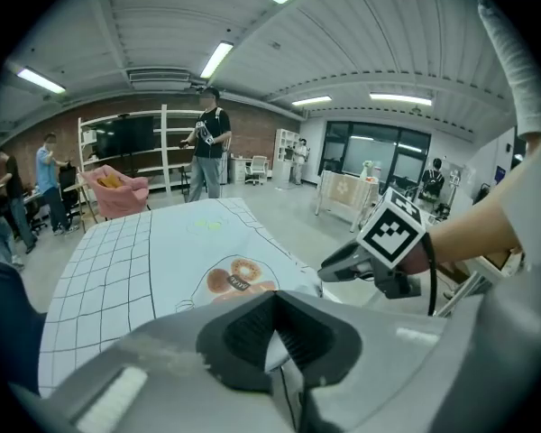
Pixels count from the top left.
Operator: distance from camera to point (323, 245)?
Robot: 1.509 m
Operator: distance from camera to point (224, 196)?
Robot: 2.749 m
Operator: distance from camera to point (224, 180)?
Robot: 3.574 m
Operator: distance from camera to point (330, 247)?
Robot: 1.494 m
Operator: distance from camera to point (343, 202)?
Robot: 1.834 m
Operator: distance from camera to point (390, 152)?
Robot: 2.971 m
